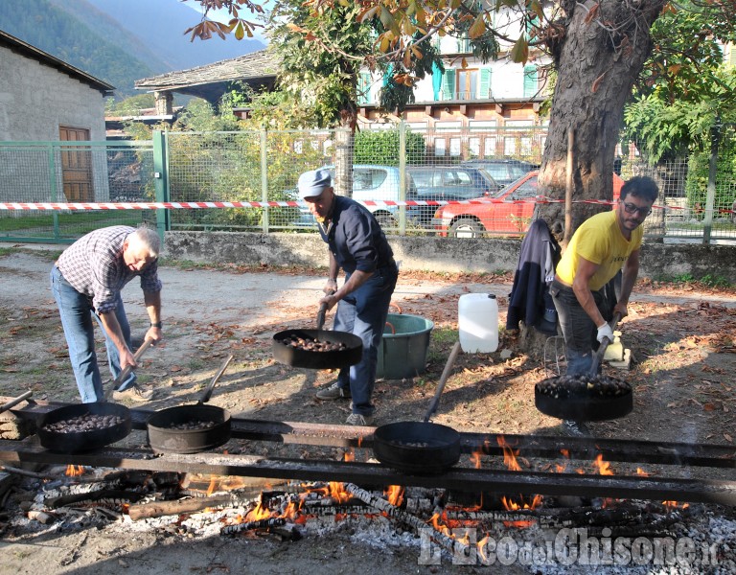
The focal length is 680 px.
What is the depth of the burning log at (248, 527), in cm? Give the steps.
Endpoints: (219, 532), (285, 520)
Physical size ≈ 37.9 cm
Size in the image = √((285 - 219)² + (532 - 520)²) = 67 px
Distance = focal length · physical size / size in the image = 680 · 37.9 / 67 = 384.7 cm
